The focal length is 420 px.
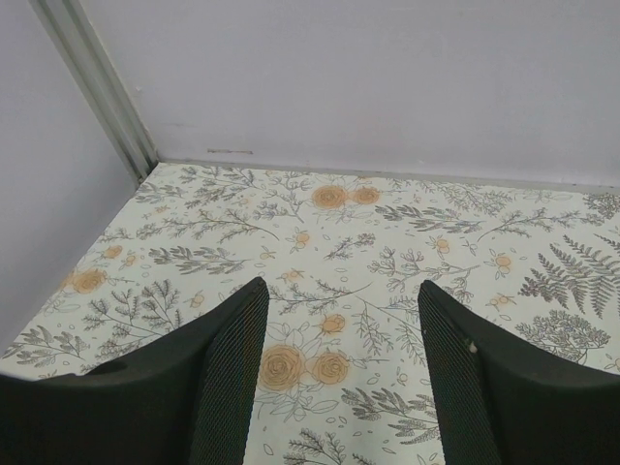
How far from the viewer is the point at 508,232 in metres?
0.389

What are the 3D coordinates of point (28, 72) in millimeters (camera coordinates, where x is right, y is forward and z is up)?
(-271, 430, 155)

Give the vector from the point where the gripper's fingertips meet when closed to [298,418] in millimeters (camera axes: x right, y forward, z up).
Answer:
(-20, 152, -114)

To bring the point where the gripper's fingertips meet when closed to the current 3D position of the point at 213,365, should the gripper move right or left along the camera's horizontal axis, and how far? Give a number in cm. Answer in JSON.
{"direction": "left", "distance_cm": 3.3}

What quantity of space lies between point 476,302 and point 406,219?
0.382 ft

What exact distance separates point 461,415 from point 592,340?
0.281m

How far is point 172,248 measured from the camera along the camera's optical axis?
0.443 metres

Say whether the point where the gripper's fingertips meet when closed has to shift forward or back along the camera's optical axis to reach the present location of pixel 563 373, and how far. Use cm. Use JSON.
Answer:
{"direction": "back", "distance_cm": 8.1}

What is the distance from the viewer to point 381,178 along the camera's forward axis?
472mm

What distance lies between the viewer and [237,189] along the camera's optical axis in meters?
0.495

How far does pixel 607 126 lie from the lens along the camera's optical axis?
0.384 m

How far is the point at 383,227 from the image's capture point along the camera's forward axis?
42.0 centimetres

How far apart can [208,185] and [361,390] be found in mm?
310

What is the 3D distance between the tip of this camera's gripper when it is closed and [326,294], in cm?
22.7

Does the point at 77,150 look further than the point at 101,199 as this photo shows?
No

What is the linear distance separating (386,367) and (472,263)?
5.16 inches

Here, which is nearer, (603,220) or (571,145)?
(603,220)

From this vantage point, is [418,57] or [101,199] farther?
[101,199]

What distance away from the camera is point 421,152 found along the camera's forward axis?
467mm

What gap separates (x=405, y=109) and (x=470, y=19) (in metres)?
0.107

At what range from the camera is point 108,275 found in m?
0.429

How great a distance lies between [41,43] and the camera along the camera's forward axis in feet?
1.440

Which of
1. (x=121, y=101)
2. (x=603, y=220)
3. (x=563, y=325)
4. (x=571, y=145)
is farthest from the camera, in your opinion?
(x=121, y=101)

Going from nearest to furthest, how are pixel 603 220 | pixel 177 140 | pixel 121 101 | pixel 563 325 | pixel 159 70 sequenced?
pixel 563 325 → pixel 603 220 → pixel 159 70 → pixel 121 101 → pixel 177 140

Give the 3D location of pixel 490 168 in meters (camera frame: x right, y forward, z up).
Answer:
(0.206, 0.455, 0.073)

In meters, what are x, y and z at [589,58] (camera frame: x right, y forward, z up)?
(0.248, 0.345, 0.155)

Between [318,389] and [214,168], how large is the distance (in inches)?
12.65
